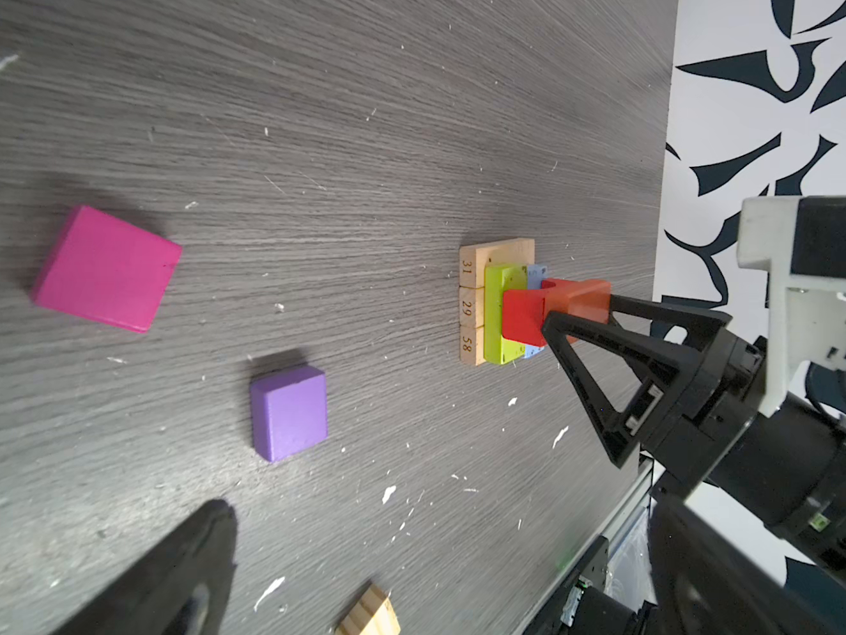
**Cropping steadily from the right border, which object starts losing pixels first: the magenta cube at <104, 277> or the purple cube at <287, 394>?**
the purple cube

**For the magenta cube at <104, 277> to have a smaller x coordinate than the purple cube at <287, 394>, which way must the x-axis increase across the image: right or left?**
right

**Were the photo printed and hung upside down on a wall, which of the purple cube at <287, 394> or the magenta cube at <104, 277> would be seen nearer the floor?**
the magenta cube

